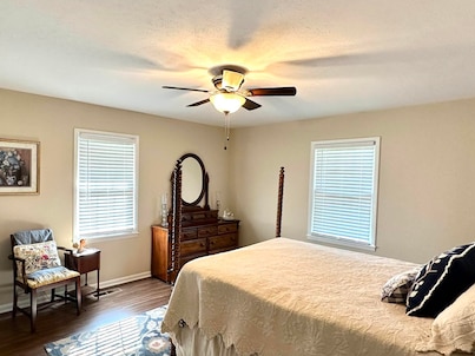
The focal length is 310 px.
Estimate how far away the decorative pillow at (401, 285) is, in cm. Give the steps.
Edges: (417, 266), (400, 304)
True span ≈ 25.5 cm
Apparent span = √((417 − 400)² + (304 − 266)²) = 42 px
Depth = focal length × true span / apparent span = 310 × 25.5 / 42 = 188.2 cm
